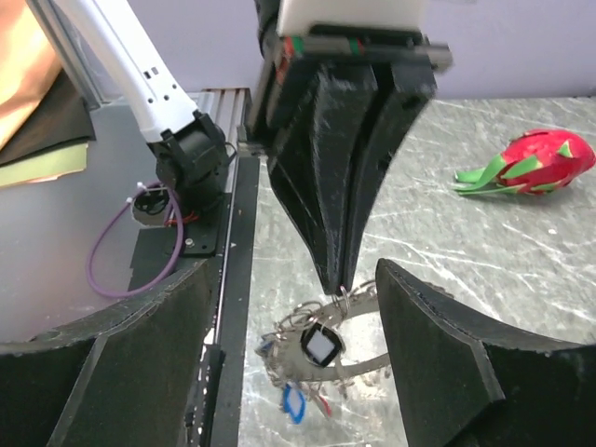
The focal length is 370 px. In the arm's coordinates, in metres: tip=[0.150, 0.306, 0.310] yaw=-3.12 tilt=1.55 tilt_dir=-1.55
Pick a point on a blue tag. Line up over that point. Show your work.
Blue tag: at (294, 400)
Spot straight below the gripper: (302, 418)
Offset right in the image: about -0.010 m
Offset up in the image: about 0.016 m
Image right, in the arm's axes = (cos(yaw), sin(yaw)) = (cos(-3.12), sin(-3.12)) = (-1.000, -0.022)
Image up, in the arm's axes = (-sin(yaw), cos(yaw)) = (0.022, -1.000)
Move = offset right * image right + offset up * image up = -0.010 * (-1.000, -0.022) + 0.016 * (0.022, -1.000) = (0.010, -0.016) m
Target = tip + move = (0.150, 0.306) + (0.010, -0.016) = (0.160, 0.290) m
Length of the move = sqrt(0.010^2 + (-0.016)^2) = 0.019 m
Lined up to begin with (within 0.02 m)? 0.019 < 0.02, so yes
